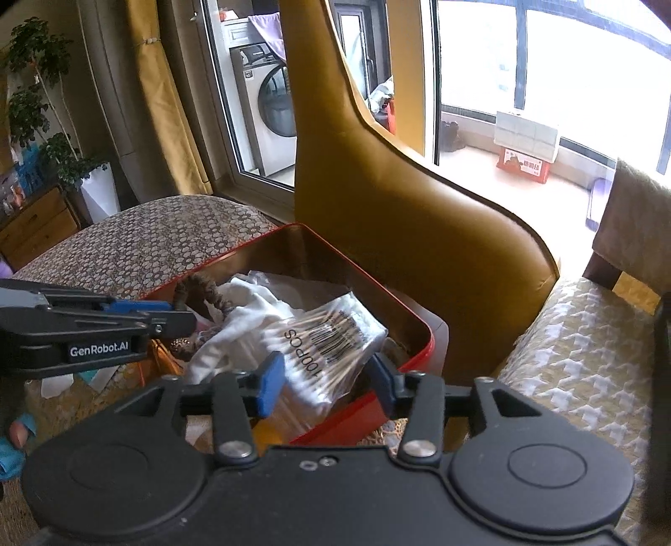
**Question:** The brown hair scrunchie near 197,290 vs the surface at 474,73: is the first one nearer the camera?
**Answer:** Yes

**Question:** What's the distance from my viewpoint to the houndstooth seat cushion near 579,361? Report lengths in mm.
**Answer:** Seen from the camera, the houndstooth seat cushion near 579,361 lies at a depth of 260 millimetres.

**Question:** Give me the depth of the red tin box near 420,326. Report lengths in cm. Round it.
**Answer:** The red tin box near 420,326 is at a depth of 19 centimetres.

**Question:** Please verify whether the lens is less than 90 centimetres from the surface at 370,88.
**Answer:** No

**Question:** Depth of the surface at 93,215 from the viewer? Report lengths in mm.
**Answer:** The camera is separated from the surface at 93,215 by 1409 millimetres.

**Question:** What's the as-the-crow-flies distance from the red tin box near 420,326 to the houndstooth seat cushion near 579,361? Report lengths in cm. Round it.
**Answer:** The red tin box near 420,326 and the houndstooth seat cushion near 579,361 are 24 centimetres apart.

